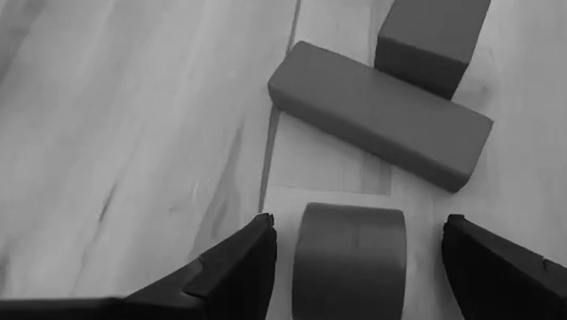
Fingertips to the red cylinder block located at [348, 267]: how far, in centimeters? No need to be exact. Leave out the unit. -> 2
